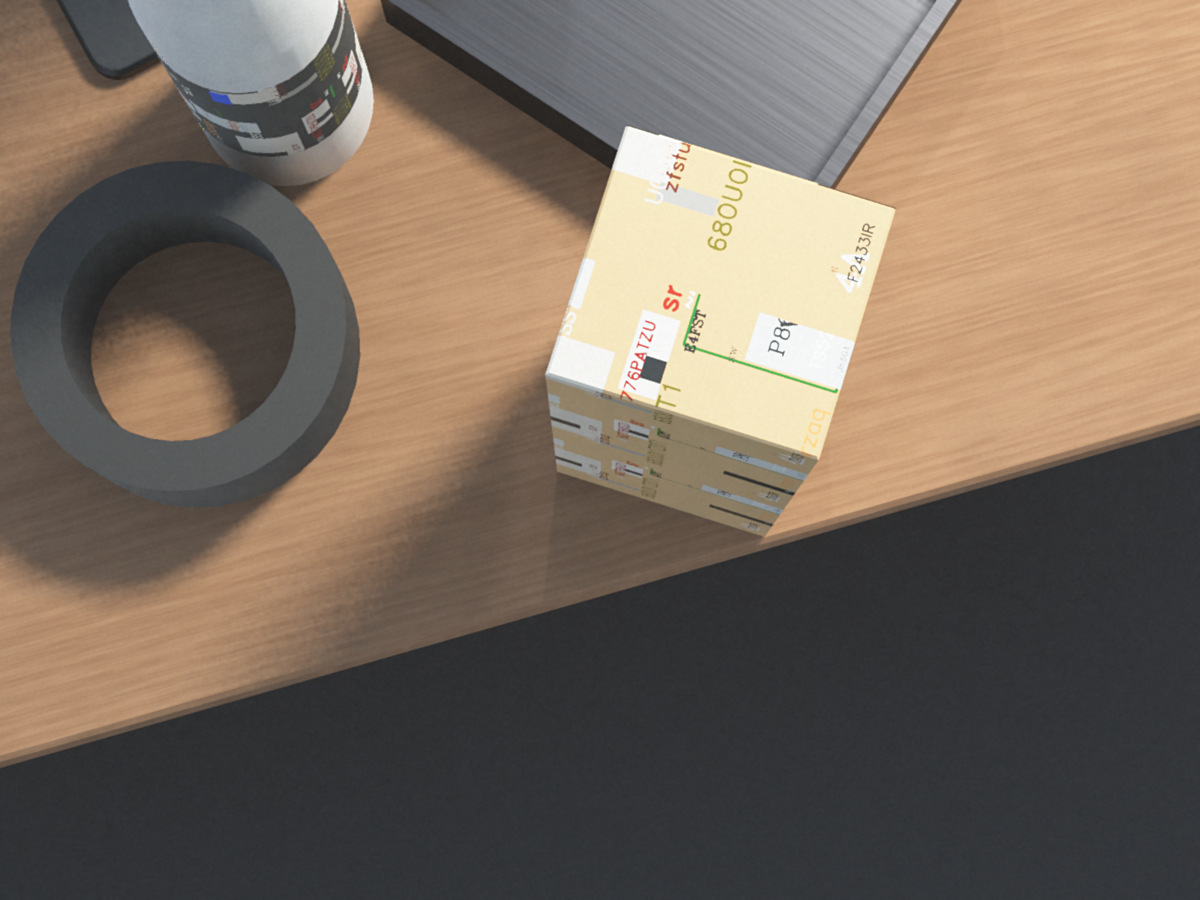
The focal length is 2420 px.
Is the point at <15, 522> at a shallower depth than the box located at <710, 330>? -> No.
Quick one: depth of the point at <213, 167> (meters)? Roughly is fine. Leave out the unit. -> 0.79
In terms of distance from the camera, by what margin does the point at <474, 24> exceed the point at <681, 302> (meters)? Roughly is fine. Leave out the unit. -> 0.21
What distance is the point at <99, 779> from the camera at (meters)? Roughly is fine. Leave out the unit. -> 1.63
What distance is there between the box located at <710, 330> and the point at <474, 24> (meters)? Roughly is fine. Leave out the unit. -> 0.26
What's the distance to the point at <424, 389> from the camera position (meters)? Roughly is fine. Leave out the unit. -> 0.83
Quick one: depth of the point at <567, 106> (meters)? Roughly is fine. Leave out the unit. -> 0.81
